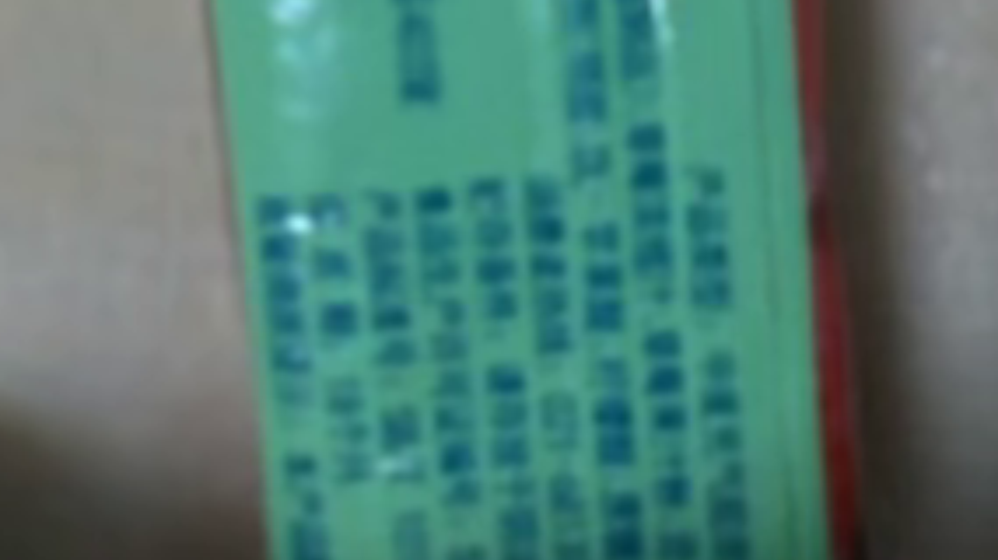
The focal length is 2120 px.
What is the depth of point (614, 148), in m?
0.106
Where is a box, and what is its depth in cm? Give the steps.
Pixel: (506, 64)
Endpoints: (213, 44), (818, 1)
Size in the image = √((818 − 213)² + (44 − 1)²) = 607 px
True size ≈ 3.0 cm
Depth = focal length × true size / size in the image = 2120 × 3.0 / 607 = 10.5 cm
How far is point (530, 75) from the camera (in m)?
0.106
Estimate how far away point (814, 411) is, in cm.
10.8
